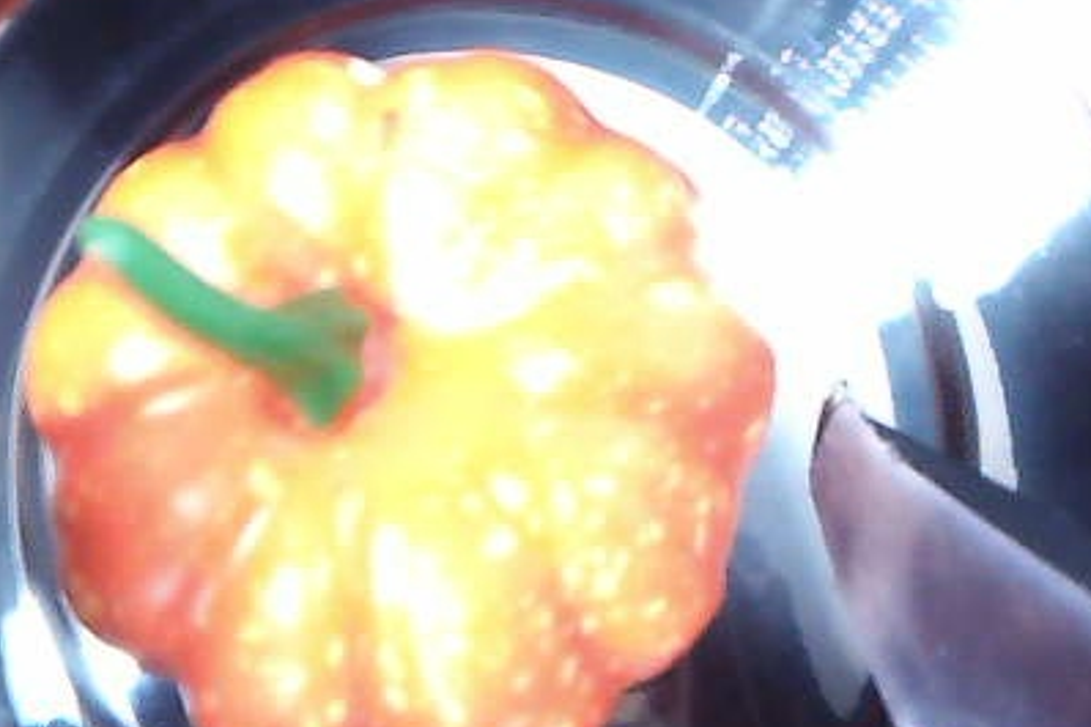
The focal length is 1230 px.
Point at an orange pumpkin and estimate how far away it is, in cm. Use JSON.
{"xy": [407, 415], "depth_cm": 11.3}
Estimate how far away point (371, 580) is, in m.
0.108
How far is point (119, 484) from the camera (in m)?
0.117
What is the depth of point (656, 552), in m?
0.109
